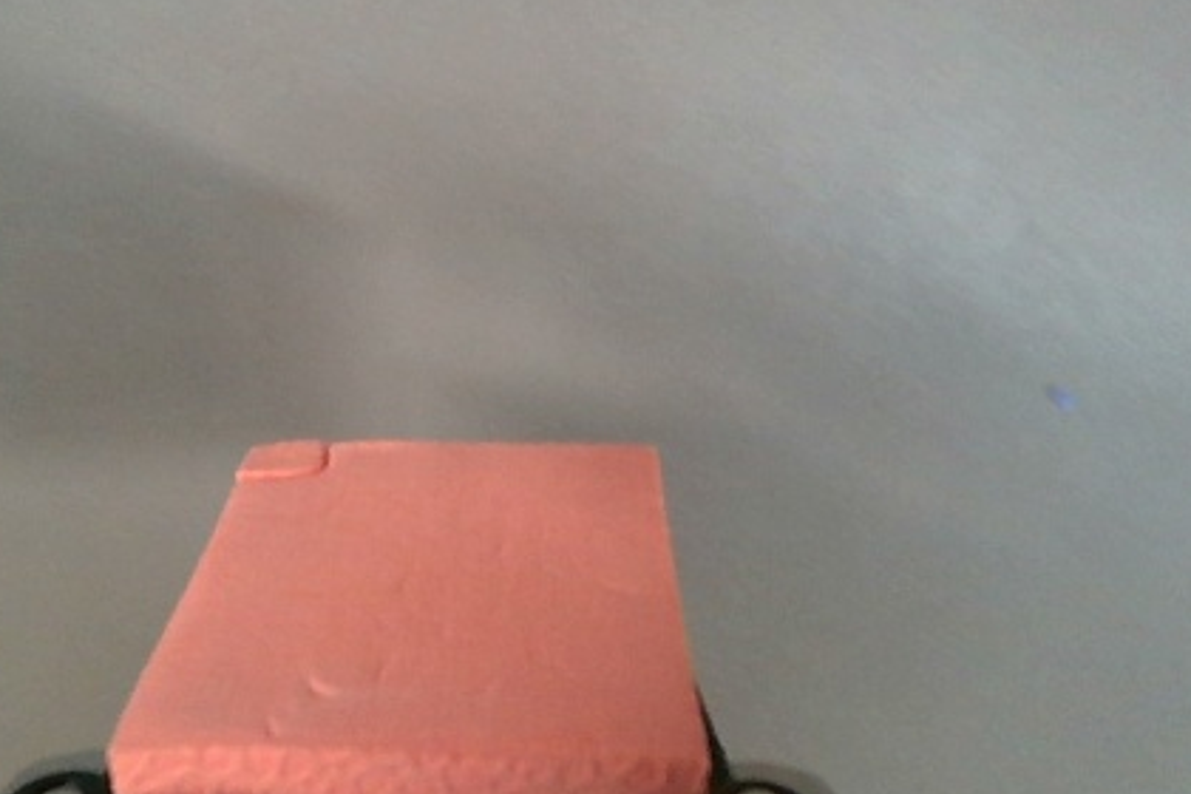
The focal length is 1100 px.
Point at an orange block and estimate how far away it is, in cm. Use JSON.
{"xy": [409, 758], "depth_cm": 10.4}
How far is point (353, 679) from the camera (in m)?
0.11
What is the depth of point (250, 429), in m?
0.26
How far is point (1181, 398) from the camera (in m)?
0.28
